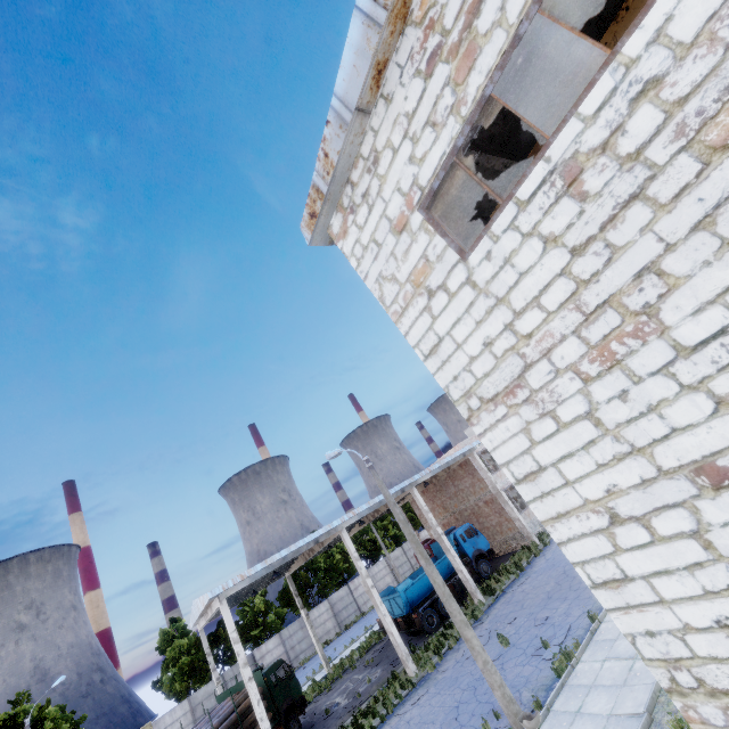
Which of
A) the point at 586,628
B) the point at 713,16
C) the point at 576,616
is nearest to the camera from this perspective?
the point at 713,16

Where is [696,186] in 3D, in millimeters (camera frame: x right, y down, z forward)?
(2530, -1358, 2777)

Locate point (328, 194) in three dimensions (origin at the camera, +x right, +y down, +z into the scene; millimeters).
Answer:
(-577, -2737, 5859)

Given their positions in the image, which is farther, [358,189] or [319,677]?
[319,677]

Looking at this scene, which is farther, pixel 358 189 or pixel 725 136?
pixel 358 189

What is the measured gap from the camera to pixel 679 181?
2.85 metres

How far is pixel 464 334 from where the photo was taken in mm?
4688

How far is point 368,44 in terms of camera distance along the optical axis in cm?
455

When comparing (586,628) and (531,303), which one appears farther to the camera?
(586,628)

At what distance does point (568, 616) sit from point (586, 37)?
18.3 meters

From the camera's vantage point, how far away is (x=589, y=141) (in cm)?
324

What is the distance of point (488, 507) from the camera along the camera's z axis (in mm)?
30000

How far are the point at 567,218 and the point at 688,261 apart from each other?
105 cm

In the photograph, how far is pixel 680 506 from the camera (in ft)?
10.7

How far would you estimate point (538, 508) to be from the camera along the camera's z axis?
438cm

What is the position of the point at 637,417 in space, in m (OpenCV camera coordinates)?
(2.54, 0.49, 3.39)

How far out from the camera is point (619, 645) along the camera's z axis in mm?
11188

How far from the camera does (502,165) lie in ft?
23.5

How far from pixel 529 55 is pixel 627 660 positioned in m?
15.1

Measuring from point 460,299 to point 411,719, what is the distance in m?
18.1

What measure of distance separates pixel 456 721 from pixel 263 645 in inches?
1292

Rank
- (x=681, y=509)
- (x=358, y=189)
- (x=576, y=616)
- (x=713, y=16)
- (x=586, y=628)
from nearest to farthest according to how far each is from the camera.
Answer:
1. (x=713, y=16)
2. (x=681, y=509)
3. (x=358, y=189)
4. (x=586, y=628)
5. (x=576, y=616)

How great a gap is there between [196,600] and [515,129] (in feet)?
83.0
